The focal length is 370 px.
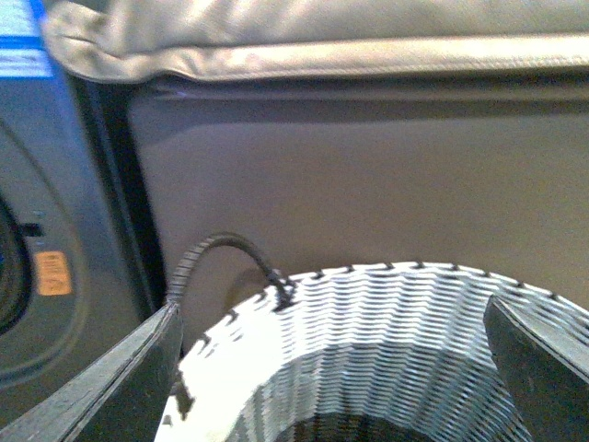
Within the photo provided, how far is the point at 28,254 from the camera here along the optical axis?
0.400 m

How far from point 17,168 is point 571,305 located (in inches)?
22.17

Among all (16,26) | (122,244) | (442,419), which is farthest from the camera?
(442,419)

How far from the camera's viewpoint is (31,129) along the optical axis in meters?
0.322

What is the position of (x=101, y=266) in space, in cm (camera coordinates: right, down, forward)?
(-21.4, 4.6, 40.4)

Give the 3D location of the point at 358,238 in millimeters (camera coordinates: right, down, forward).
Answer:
(68, 15, 394)

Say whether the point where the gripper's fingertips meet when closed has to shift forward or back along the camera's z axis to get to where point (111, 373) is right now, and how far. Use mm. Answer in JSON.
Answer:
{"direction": "back", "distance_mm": 30}

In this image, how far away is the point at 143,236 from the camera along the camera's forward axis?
0.422 m

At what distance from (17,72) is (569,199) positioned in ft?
1.674

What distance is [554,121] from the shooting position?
32.2 cm

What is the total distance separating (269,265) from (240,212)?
6.9cm

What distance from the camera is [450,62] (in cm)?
27.8

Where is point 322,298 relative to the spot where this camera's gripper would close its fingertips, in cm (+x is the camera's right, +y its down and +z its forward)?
(2.2, 5.7, 29.8)

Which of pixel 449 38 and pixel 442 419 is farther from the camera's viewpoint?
pixel 442 419

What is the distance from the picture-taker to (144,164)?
0.365 meters

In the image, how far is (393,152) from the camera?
34.3 centimetres

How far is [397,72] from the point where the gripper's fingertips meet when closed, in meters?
0.240

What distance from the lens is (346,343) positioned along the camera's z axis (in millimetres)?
451

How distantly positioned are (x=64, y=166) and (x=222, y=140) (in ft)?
0.492

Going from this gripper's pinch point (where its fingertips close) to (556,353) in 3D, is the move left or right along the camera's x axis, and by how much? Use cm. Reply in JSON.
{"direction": "right", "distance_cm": 4.6}

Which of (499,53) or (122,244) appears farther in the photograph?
(122,244)

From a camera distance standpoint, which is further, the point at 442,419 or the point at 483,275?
the point at 442,419

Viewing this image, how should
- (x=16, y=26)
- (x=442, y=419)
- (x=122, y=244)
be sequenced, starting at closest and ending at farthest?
(x=16, y=26) < (x=122, y=244) < (x=442, y=419)

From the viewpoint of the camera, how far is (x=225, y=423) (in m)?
0.337

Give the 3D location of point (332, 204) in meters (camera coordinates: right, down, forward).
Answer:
(0.038, -0.021, 0.373)

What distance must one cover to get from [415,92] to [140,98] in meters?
0.246

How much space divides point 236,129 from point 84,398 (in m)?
0.298
